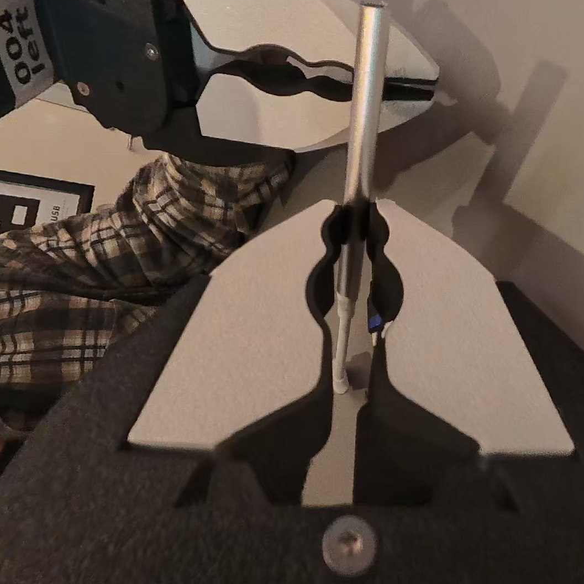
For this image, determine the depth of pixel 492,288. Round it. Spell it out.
nine centimetres
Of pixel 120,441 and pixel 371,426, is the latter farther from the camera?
yes
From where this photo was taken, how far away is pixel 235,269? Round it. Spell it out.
ten centimetres
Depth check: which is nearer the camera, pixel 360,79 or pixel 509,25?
pixel 360,79
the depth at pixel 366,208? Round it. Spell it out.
twelve centimetres
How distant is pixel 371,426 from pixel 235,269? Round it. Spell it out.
fourteen centimetres
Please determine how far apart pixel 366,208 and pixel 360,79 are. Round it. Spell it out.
four centimetres
